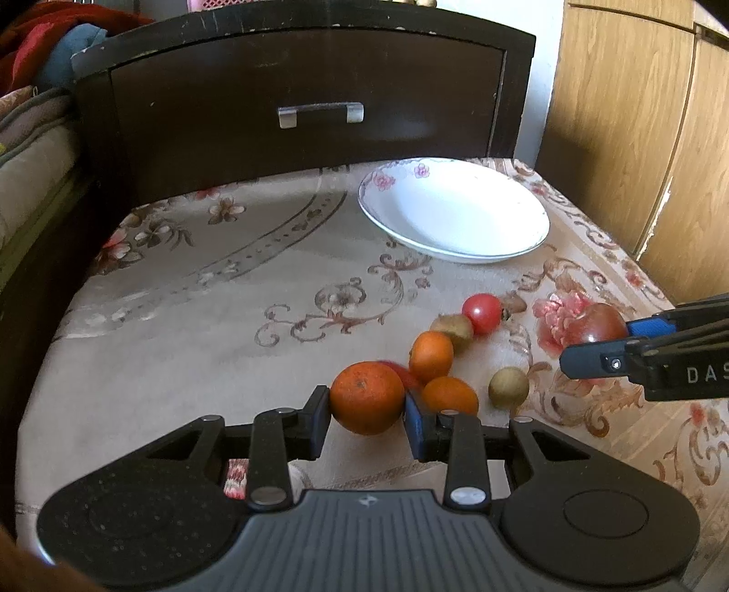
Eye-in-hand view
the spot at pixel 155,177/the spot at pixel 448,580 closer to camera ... The spot at pixel 448,580.
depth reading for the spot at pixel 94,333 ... 205 mm.
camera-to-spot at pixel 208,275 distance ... 263 mm.
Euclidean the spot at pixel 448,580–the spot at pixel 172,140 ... 407 mm.
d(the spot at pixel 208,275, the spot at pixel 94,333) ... 112 mm.
